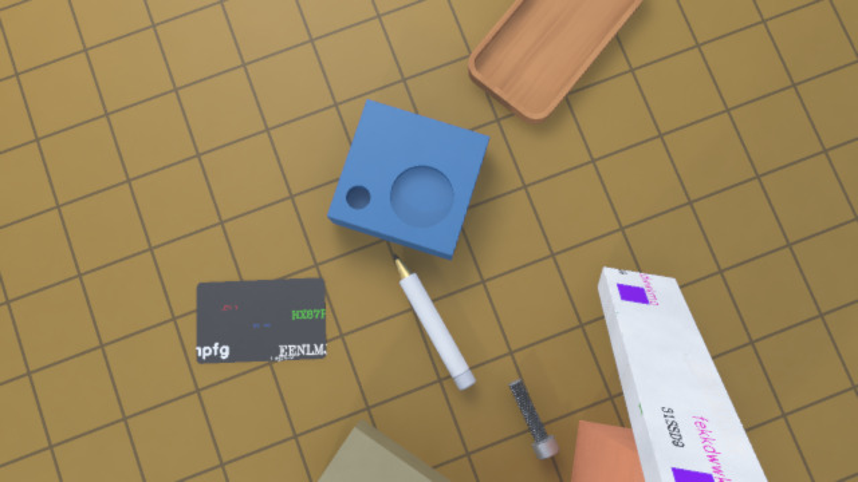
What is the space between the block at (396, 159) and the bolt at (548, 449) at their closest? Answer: 8.9cm
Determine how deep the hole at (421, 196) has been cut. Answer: 0.6cm
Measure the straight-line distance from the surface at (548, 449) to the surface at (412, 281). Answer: 13.6cm
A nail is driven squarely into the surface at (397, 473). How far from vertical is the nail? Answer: 0 deg
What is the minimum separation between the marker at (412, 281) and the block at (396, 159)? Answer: 0.7cm
